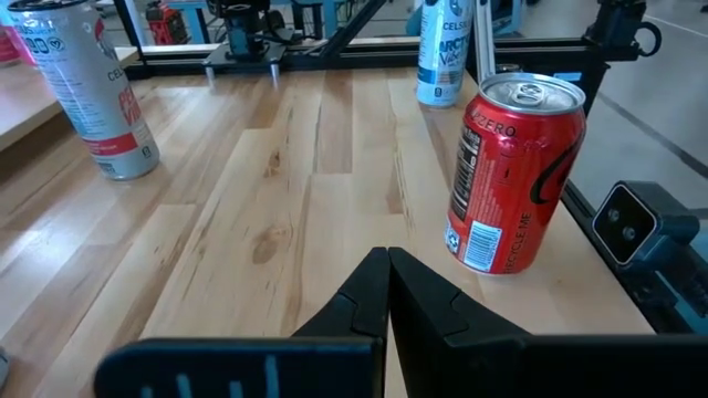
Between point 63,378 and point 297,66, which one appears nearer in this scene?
point 63,378

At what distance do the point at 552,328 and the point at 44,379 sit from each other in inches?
11.73

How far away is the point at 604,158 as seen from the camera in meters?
1.979

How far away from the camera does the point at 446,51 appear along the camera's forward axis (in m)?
0.421

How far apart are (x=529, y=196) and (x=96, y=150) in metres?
0.369

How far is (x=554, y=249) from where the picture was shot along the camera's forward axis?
0.268 metres

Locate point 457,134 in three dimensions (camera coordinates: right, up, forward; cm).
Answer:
(11.5, 7.8, 40.9)

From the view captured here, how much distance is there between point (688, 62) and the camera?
111.17 inches

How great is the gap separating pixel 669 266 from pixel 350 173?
9.90 inches

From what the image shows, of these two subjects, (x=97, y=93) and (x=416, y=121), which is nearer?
(x=97, y=93)

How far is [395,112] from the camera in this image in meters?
0.462

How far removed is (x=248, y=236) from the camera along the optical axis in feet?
0.950

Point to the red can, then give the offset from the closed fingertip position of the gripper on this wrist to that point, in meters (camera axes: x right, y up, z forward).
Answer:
(514, 171), offset (0.076, 0.036, 0.084)

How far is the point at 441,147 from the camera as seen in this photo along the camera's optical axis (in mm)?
388

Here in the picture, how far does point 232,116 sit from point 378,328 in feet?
1.502

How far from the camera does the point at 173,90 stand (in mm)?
547

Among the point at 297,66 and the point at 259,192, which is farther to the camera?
the point at 297,66

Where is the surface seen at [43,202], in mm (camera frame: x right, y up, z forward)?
(-294, -1, 333)
